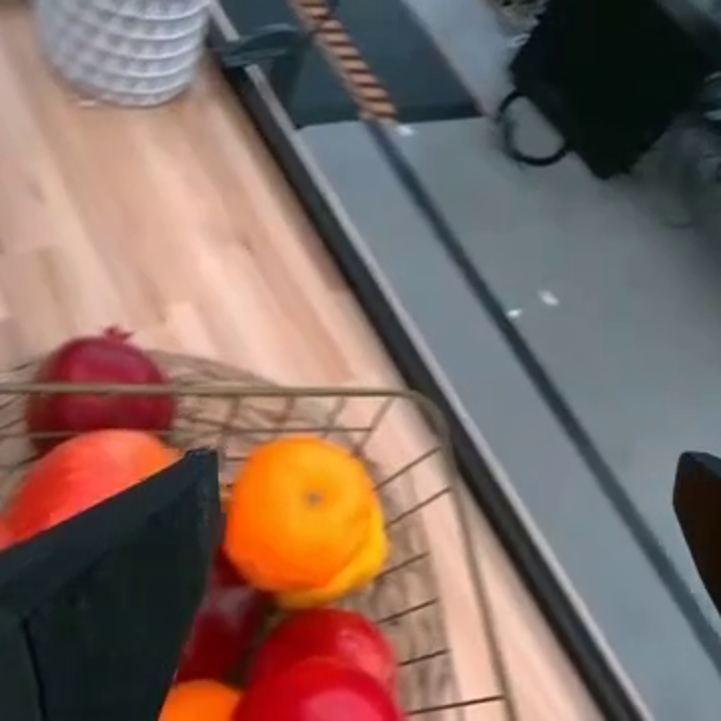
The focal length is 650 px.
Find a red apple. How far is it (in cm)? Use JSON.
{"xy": [319, 689], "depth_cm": 26.6}
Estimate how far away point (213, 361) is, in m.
0.47
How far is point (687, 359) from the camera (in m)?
2.14
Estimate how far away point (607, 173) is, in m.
2.41
